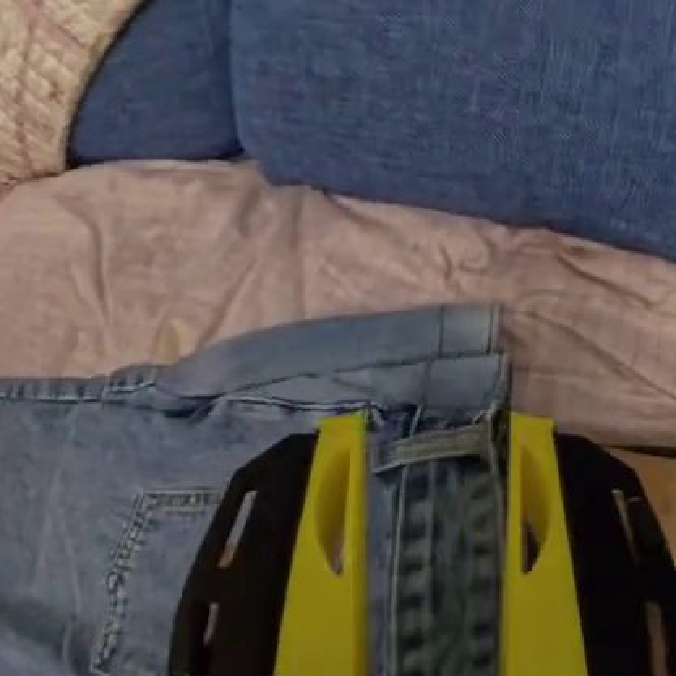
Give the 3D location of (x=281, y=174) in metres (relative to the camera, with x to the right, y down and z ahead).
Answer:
(-0.078, -0.208, 0.581)

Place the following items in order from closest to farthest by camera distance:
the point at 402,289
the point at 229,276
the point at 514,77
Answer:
1. the point at 514,77
2. the point at 402,289
3. the point at 229,276

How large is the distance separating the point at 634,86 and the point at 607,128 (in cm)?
4.6

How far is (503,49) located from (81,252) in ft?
2.22

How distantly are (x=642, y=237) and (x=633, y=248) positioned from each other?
0.061ft

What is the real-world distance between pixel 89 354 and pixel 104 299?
10.0 cm

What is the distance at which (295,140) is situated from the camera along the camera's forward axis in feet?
1.72

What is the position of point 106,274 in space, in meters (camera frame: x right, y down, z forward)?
(-0.346, -0.102, 0.656)

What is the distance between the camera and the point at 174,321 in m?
0.53

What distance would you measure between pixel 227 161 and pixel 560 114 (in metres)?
0.55

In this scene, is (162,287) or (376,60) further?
(162,287)

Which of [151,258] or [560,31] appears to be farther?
[151,258]

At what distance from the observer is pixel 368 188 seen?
516 mm

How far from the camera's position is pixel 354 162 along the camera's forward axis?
0.50 m

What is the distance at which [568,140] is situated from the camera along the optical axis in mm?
361

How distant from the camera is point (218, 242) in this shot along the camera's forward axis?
0.63m

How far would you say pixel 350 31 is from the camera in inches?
16.43

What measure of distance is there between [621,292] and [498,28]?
0.887 feet

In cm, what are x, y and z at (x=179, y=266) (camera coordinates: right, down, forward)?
(-21.4, -9.9, 61.1)

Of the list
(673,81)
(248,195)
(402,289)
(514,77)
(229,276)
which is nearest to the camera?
(673,81)

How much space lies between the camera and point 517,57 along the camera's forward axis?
0.35 m

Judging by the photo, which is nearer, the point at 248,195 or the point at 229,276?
the point at 229,276

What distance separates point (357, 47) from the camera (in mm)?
421
